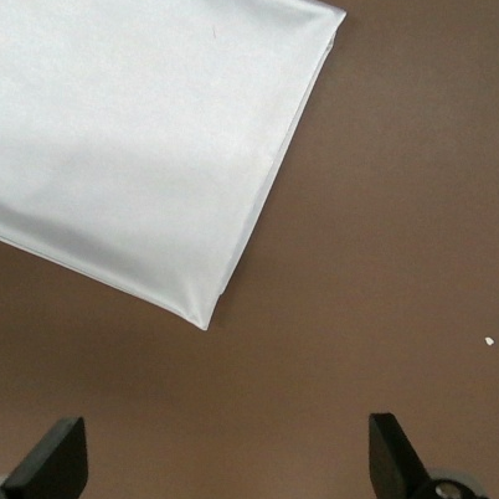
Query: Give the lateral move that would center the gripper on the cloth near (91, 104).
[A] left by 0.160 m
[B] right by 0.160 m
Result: [A]
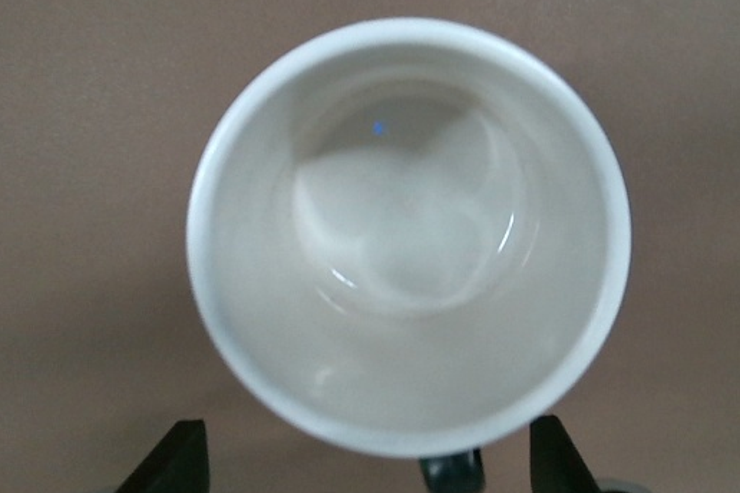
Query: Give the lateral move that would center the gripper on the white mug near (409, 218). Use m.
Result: right by 0.012 m
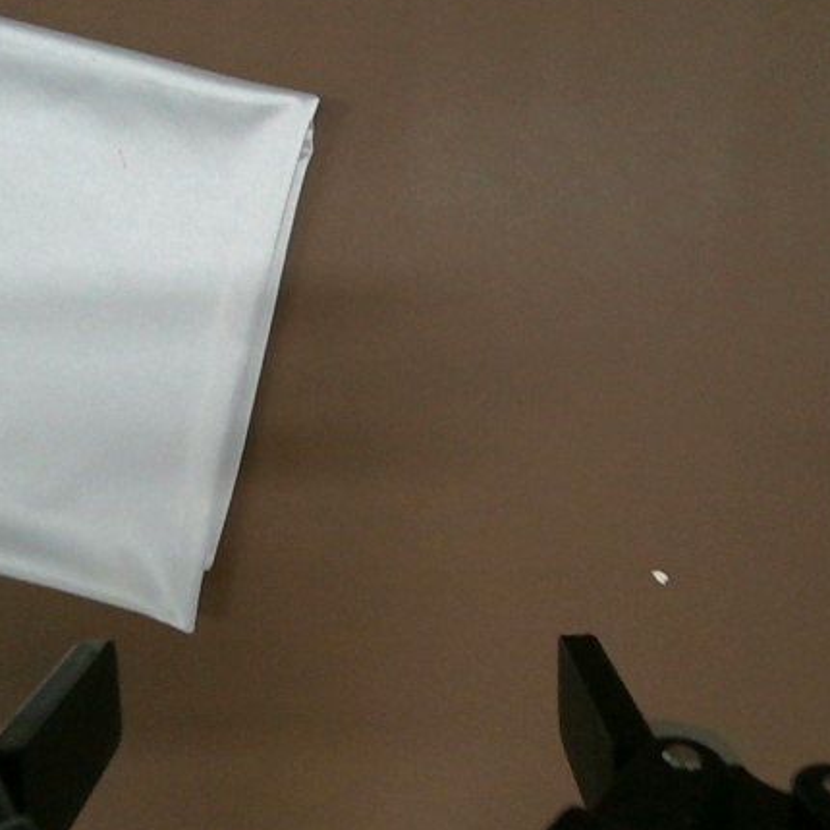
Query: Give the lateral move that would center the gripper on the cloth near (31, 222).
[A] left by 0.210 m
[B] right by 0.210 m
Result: [A]
